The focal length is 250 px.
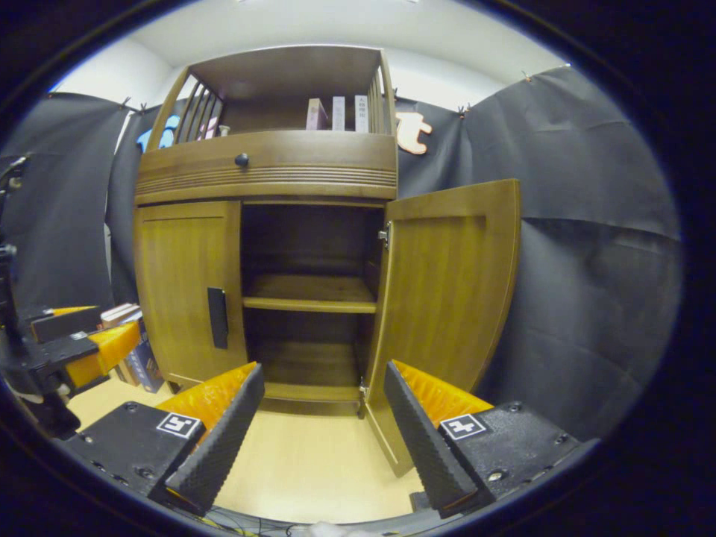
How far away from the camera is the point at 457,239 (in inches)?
9.74

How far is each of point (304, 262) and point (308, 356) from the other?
34.5cm

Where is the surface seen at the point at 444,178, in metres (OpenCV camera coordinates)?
(0.424, -0.478, 1.005)

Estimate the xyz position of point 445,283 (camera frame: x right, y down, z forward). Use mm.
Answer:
(105, 20, 271)

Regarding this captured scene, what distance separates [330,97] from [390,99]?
1.365ft

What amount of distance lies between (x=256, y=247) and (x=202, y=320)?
0.368 m

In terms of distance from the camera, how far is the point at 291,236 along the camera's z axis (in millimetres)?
732

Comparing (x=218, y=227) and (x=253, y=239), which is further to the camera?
(x=253, y=239)

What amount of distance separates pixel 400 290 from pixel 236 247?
12.08 inches

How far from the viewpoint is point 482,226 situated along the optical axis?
0.204 meters

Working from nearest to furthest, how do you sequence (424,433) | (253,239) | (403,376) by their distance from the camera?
(424,433) < (403,376) < (253,239)

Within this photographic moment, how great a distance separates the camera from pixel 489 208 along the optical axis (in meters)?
0.191

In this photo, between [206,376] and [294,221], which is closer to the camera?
[206,376]

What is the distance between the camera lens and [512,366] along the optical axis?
69.4cm

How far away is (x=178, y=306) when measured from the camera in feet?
1.297

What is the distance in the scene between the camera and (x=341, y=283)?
63.0 cm

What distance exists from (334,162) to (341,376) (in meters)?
0.609

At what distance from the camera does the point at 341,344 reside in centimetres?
80.9

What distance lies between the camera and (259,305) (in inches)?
17.03

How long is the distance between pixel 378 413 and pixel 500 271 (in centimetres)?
45.0

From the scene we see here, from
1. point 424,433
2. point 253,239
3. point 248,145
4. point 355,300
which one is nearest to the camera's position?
point 424,433

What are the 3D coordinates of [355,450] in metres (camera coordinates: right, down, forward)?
(0.016, 0.494, 0.414)

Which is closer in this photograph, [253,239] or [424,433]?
[424,433]
